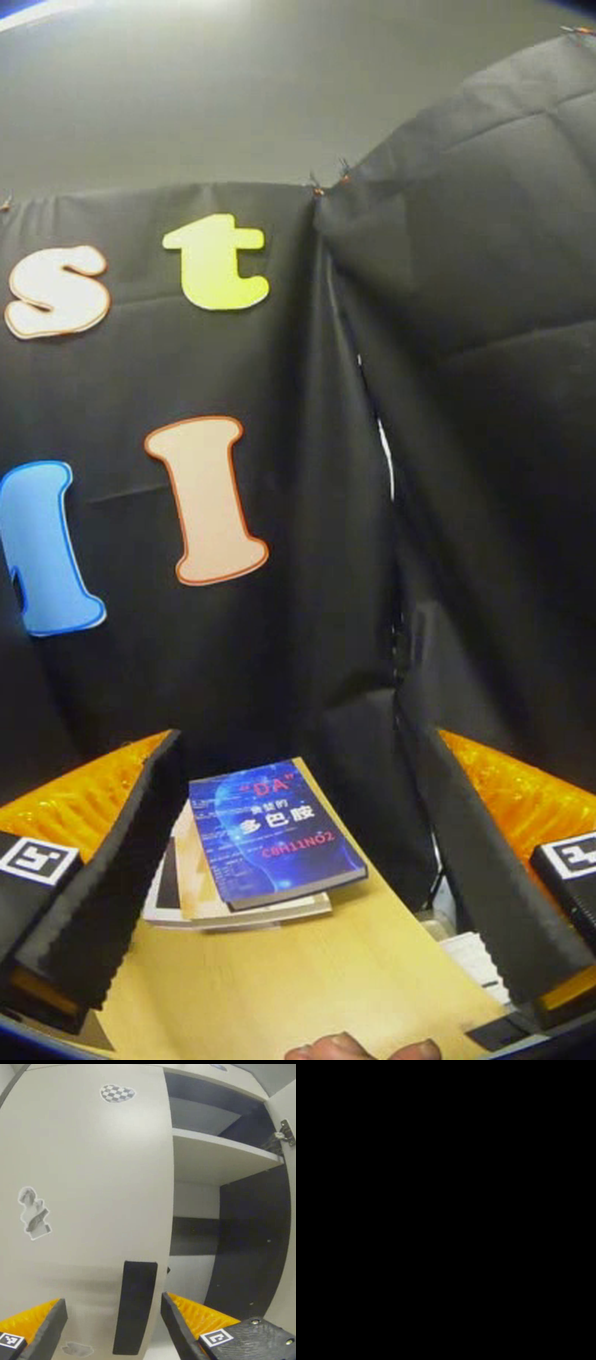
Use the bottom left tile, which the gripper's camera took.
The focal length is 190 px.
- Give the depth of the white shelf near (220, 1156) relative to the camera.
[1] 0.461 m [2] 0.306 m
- 2
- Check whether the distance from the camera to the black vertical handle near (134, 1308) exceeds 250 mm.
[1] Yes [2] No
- 2
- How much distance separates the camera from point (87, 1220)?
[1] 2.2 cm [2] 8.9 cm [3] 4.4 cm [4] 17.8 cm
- 4
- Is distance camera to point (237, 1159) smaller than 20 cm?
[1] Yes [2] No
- 2
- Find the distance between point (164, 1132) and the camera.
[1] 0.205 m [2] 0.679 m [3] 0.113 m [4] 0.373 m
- 1
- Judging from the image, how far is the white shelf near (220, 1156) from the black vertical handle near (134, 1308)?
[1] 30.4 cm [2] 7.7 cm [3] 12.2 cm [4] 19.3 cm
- 1
